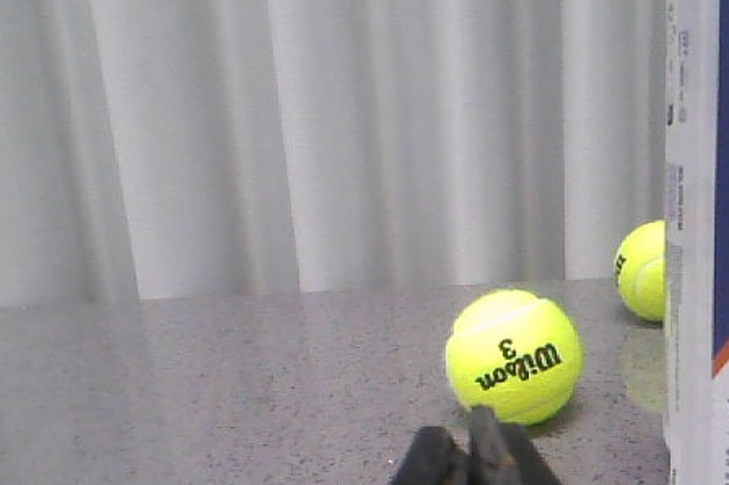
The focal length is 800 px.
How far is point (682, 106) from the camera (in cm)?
23.5
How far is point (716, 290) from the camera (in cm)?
23.8
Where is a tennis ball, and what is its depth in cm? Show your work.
Position in the image: (513, 347)
Edges: (452, 332), (577, 379)
Size in the image = √((577 - 452)² + (379 - 332)²) = 134 px
Physical size ≈ 6.5 cm
Depth = focal length × physical size / size in the image = 800 × 6.5 / 134 = 38.8 cm
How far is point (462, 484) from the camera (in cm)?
10.8
